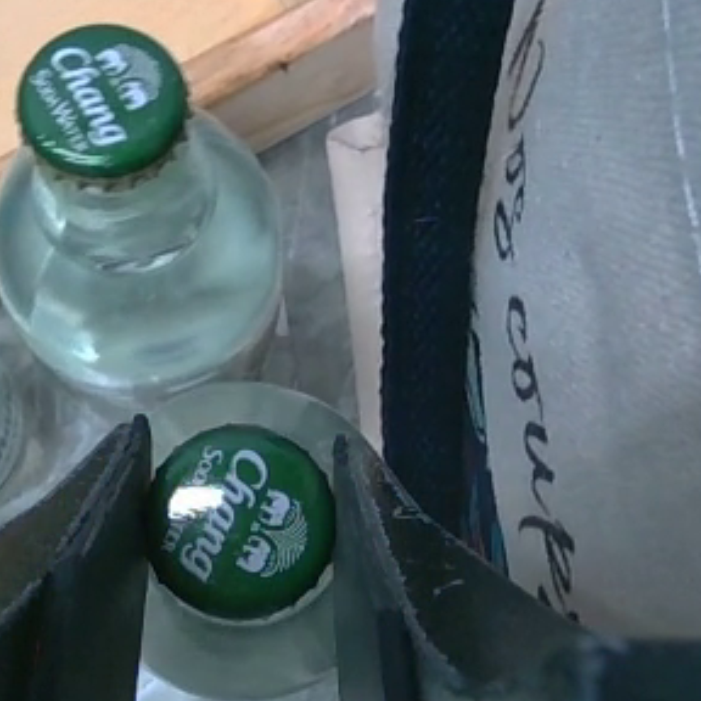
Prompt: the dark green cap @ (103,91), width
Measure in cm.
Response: 2.6 cm.

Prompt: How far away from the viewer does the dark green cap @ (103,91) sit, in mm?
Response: 148 mm.

